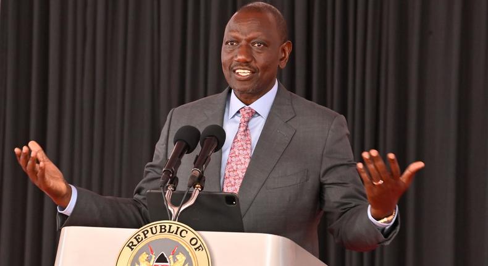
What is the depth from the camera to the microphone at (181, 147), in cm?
683.8
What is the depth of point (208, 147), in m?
6.850
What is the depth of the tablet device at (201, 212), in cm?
675.5
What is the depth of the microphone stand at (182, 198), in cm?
670.0
